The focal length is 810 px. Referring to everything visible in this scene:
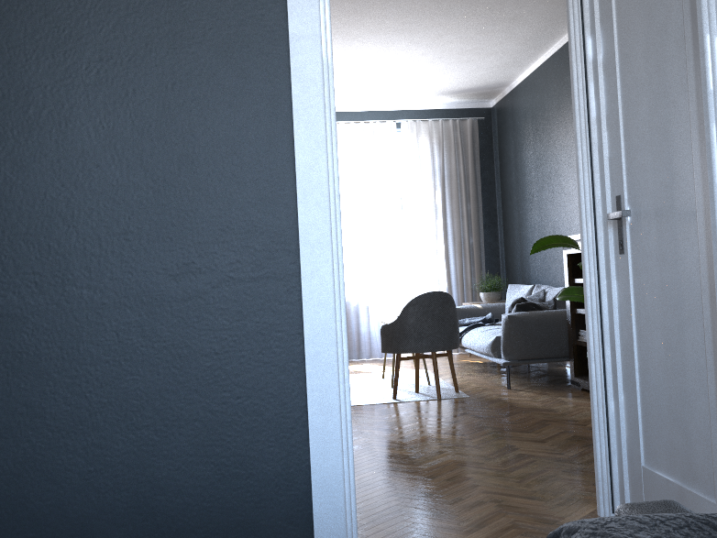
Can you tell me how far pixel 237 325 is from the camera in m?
1.95

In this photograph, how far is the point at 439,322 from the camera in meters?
6.10

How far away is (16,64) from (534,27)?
18.6ft

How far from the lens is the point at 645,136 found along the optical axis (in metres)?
2.63

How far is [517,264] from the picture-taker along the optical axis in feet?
29.9

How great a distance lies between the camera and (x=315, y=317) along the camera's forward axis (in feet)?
6.36

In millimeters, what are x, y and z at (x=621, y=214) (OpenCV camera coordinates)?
(889, -186, 2715)

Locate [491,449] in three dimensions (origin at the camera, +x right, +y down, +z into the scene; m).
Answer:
(0.70, 0.95, 4.25)

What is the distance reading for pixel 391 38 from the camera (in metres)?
7.01

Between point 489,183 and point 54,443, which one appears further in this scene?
point 489,183

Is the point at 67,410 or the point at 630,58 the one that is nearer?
the point at 67,410

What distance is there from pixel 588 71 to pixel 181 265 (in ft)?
5.89

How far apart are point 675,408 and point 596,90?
118 cm

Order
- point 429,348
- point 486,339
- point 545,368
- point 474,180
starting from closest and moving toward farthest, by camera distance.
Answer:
point 429,348
point 486,339
point 545,368
point 474,180

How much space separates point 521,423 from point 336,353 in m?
3.23

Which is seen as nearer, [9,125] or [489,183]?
[9,125]

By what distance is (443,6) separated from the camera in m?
6.23

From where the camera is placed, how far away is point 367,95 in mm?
9151

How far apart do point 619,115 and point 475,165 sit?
6.88 metres

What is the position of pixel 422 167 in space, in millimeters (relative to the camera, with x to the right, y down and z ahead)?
(753, -1201, 9543)

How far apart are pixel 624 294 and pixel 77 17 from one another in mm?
1968

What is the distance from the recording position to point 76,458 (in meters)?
1.92

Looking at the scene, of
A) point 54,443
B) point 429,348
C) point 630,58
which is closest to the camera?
point 54,443
